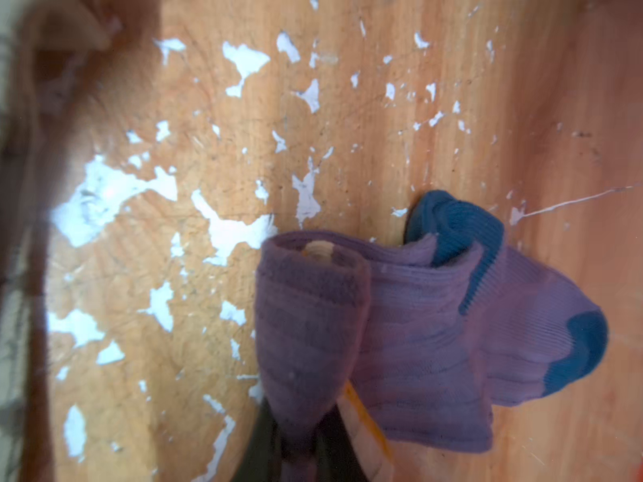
Input: how much further forward from fingertips to the purple sock at [421, 333]
A) 0.013 meters
B) 0.050 meters
C) 0.025 meters
D) 0.100 meters
Output: C)
Input: How far should the hand move laterally to line up with the purple sock at [421, 333]?
A) left 0.056 meters
B) right 0.056 meters
Output: B)
